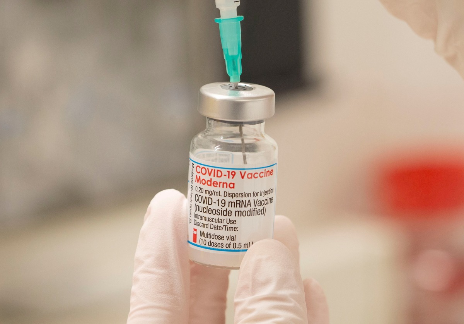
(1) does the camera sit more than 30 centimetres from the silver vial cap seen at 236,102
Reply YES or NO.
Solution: NO
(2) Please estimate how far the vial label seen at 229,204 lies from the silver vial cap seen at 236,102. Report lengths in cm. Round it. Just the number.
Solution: 3
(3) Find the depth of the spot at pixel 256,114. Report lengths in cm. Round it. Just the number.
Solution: 19
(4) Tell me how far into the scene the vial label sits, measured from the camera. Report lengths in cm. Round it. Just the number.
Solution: 19
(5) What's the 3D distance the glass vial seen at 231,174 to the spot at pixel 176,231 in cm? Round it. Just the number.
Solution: 3
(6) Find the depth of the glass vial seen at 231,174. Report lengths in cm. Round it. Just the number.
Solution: 19
